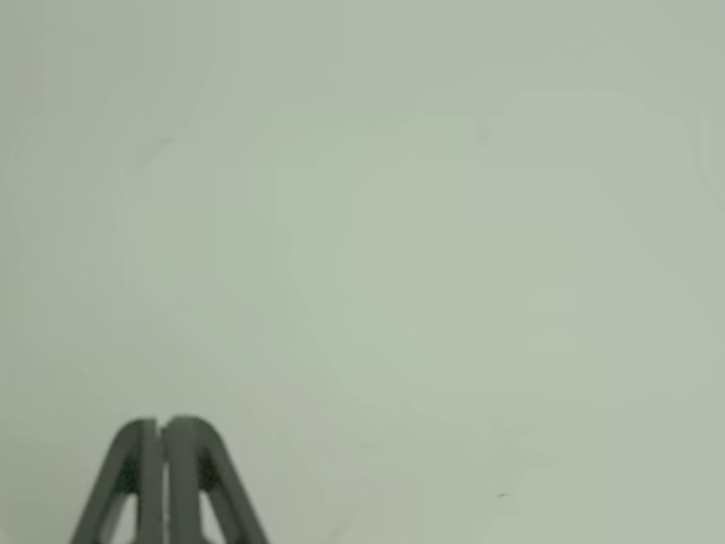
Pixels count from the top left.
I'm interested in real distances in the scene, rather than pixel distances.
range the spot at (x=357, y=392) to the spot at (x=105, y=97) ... 33.9 cm
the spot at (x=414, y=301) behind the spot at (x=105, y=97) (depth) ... 10.3 cm
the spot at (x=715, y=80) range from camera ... 66.8 cm
